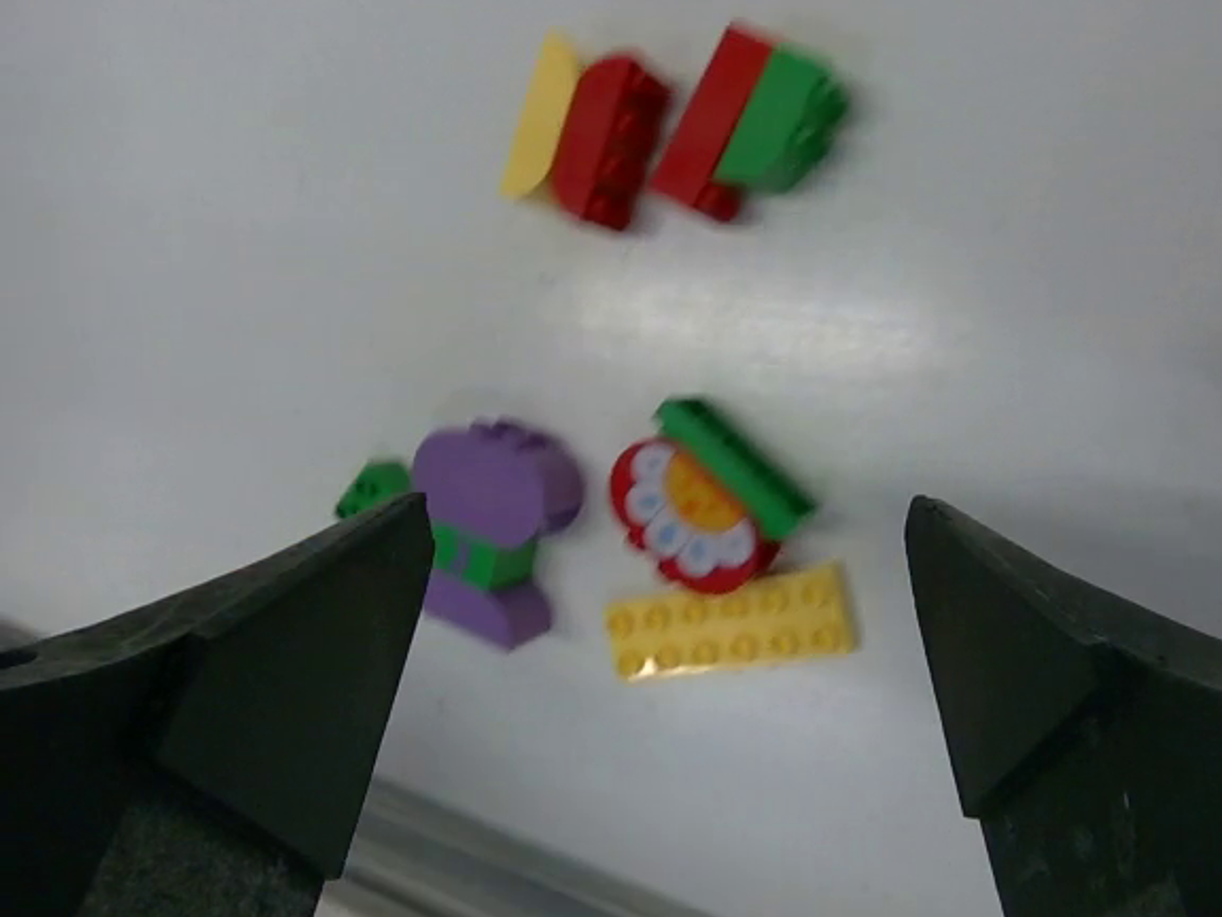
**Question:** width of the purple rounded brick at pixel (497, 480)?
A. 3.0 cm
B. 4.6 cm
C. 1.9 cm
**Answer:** B

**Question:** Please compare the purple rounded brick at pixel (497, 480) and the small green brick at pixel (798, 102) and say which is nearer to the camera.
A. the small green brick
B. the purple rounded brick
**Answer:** A

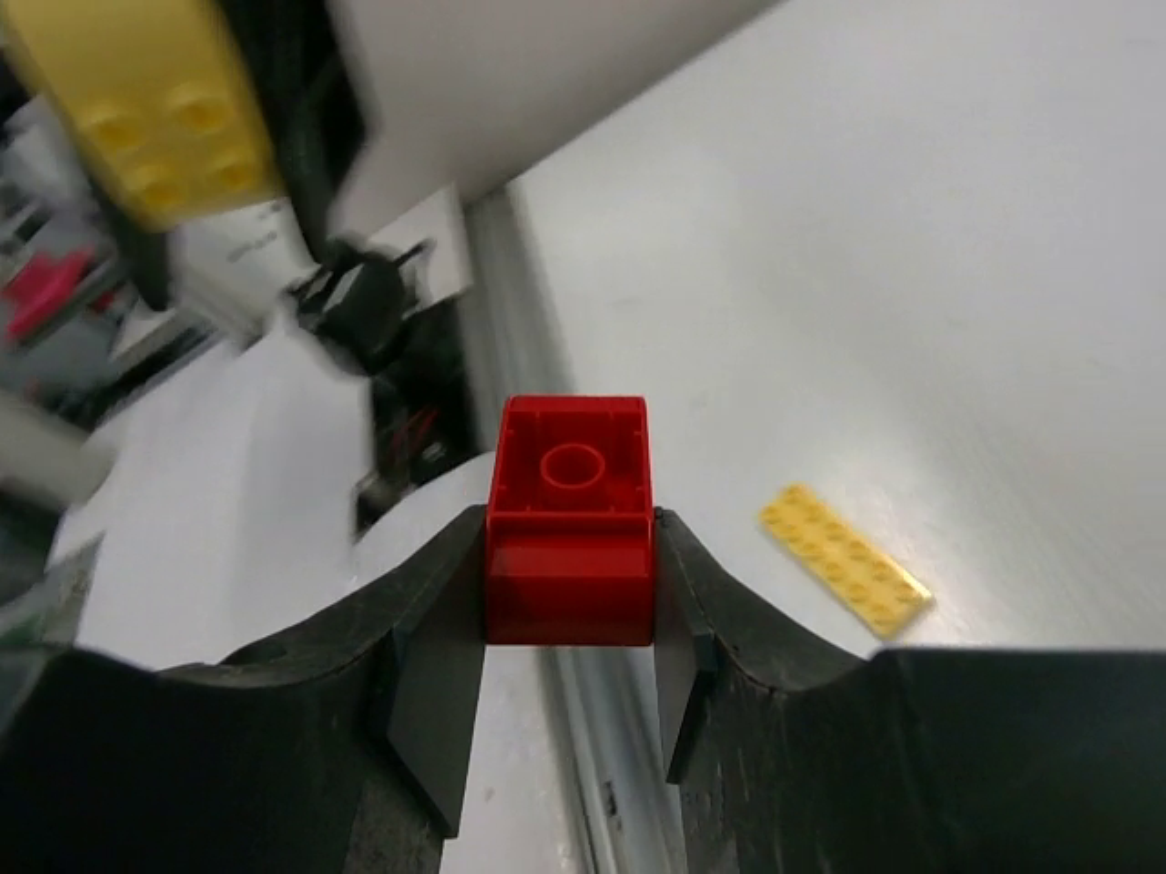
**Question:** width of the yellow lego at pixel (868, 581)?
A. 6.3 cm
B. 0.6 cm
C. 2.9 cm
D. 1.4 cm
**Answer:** C

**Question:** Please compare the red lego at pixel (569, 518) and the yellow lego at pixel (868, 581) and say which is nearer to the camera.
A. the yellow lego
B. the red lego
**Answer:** B

